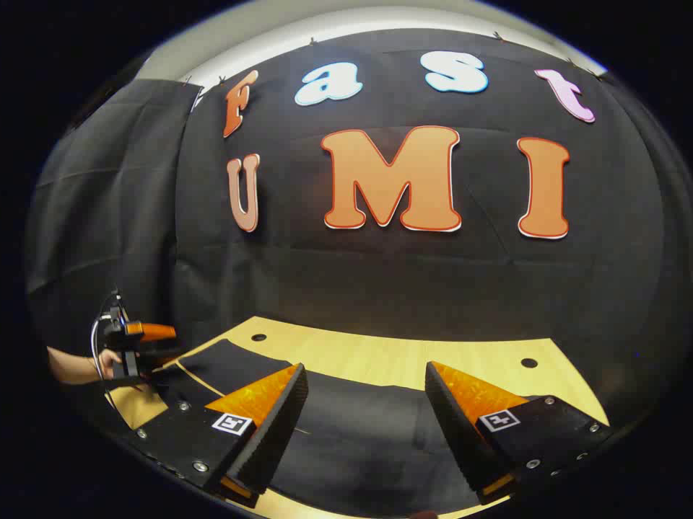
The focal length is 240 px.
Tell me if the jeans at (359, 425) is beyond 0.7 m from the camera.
no
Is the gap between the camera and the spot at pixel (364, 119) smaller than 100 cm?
yes
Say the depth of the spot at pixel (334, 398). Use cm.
Roughly 41.0 cm.
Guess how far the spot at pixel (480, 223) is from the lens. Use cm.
Depth: 50.2 cm.
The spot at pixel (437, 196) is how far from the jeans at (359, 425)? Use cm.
The distance is about 59.8 cm.
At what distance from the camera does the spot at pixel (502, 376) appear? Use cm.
41.2 cm, roughly.
